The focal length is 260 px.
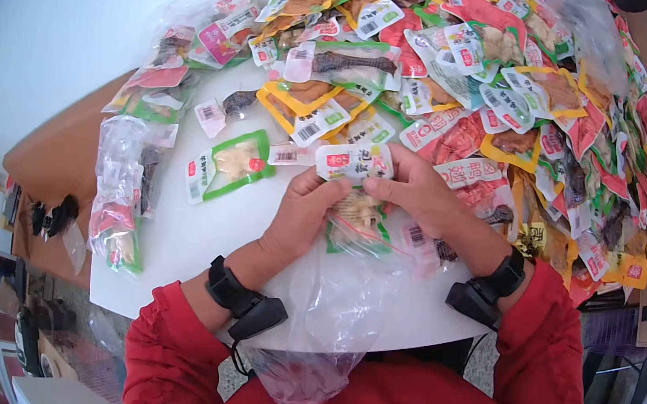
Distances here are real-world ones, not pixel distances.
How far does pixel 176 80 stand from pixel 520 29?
1.902ft

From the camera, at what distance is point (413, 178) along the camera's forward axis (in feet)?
0.821

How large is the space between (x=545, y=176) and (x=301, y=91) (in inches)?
13.93

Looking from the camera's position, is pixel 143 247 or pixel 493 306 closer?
pixel 493 306

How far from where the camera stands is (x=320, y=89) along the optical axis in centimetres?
33.4

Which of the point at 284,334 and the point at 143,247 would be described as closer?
the point at 284,334

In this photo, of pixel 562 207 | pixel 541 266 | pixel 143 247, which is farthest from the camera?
pixel 143 247

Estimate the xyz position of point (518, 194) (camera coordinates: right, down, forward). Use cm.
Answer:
(26.7, -0.8, 28.1)

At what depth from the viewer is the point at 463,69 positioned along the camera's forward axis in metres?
0.250

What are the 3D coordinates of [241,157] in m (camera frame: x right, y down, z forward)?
(-0.116, -0.062, 0.348)

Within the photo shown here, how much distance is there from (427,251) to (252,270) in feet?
0.653

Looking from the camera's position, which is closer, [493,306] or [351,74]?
[493,306]

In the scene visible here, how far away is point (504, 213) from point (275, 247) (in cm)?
28.1

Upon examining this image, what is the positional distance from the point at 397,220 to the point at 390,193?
77mm

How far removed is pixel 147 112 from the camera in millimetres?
353

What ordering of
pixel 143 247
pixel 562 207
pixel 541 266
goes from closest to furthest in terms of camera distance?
1. pixel 541 266
2. pixel 562 207
3. pixel 143 247

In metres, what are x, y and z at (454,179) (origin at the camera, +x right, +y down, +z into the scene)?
(0.163, -0.027, 0.294)

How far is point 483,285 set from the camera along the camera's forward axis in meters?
0.238

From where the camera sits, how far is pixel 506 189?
0.280 m

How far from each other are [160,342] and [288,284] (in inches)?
6.69

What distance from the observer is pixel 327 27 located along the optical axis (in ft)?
1.079

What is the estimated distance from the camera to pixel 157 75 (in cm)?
36.4

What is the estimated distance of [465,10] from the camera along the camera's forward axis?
0.232 metres
